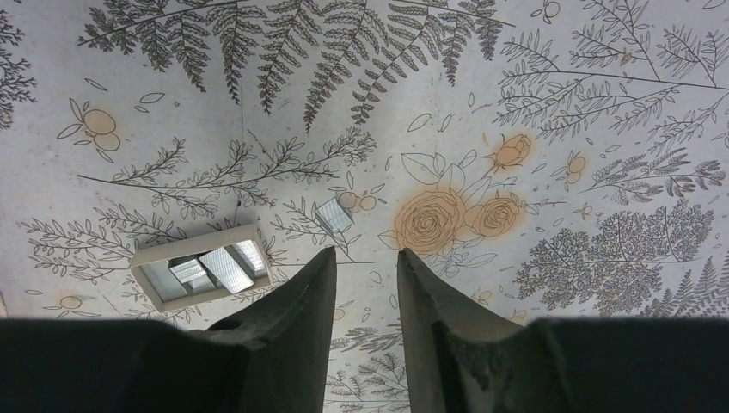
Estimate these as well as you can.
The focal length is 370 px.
Give the depth of the spot at (192, 175) relative to the camera.
Options: 79 millimetres | 158 millimetres | 39 millimetres | 20 millimetres
158 millimetres
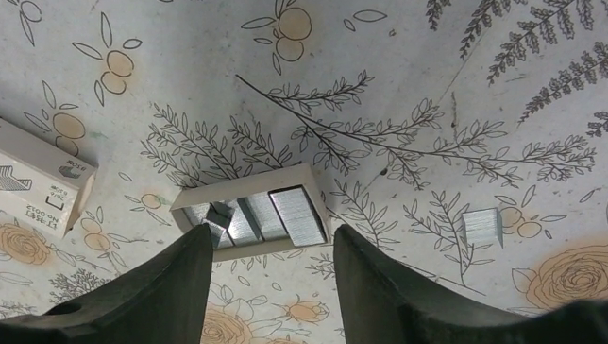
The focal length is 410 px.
Give the depth of the spot at (481, 318) relative to the camera.
Options: 140 millimetres | 65 millimetres | 301 millimetres | 649 millimetres
65 millimetres
